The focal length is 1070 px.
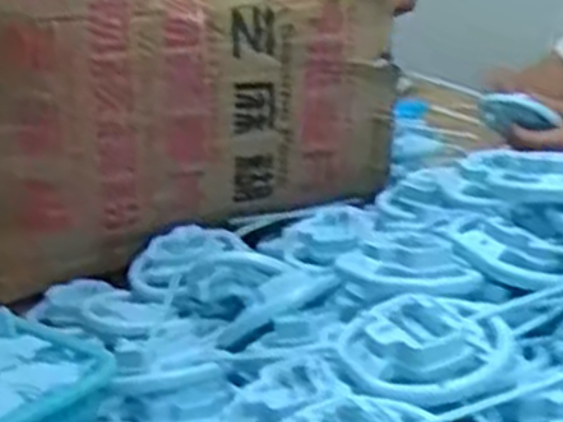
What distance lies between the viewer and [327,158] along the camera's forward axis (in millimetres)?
1136

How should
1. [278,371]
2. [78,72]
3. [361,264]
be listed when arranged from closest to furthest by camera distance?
[278,371] < [361,264] < [78,72]

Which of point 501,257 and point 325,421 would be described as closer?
point 325,421

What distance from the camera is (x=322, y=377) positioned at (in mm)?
688

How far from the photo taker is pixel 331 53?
1.071 metres

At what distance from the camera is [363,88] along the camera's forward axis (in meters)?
1.107

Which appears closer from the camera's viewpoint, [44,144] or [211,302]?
[211,302]

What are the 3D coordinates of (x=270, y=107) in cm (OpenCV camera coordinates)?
(-1.1, -10.6, 108.5)

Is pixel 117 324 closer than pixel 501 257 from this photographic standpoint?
No

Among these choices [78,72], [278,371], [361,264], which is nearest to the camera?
[278,371]

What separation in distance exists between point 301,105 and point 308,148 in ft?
0.161

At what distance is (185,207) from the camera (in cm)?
112.0

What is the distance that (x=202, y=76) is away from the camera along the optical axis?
107.5cm

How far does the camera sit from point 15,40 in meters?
1.049

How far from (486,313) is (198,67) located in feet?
1.544

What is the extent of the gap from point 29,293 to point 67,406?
37.3cm

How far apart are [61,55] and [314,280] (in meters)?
0.372

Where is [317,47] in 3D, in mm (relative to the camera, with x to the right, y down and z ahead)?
(36, -161, 1054)

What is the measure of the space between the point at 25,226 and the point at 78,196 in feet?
0.207

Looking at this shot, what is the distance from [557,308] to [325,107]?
44.4 cm

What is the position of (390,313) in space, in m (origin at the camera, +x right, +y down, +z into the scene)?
(0.069, 0.065, 0.699)

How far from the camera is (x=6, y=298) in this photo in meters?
1.045

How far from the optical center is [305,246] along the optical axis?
37.67 inches
